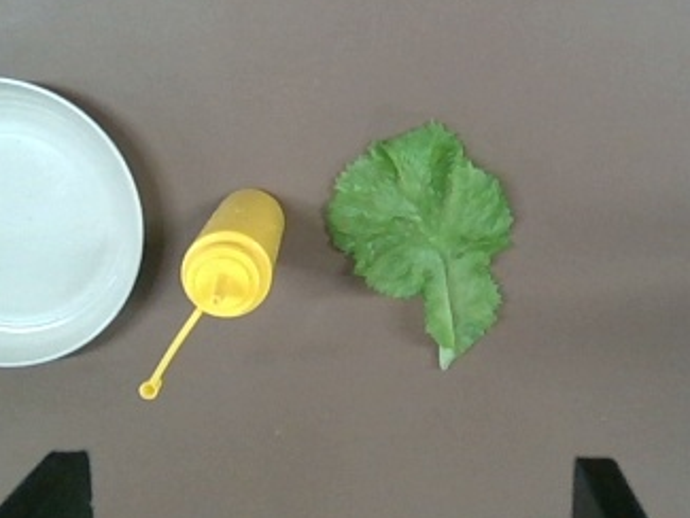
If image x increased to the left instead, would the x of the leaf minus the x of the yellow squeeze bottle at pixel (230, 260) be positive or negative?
negative

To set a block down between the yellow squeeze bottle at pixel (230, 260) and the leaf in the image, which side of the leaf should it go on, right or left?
left

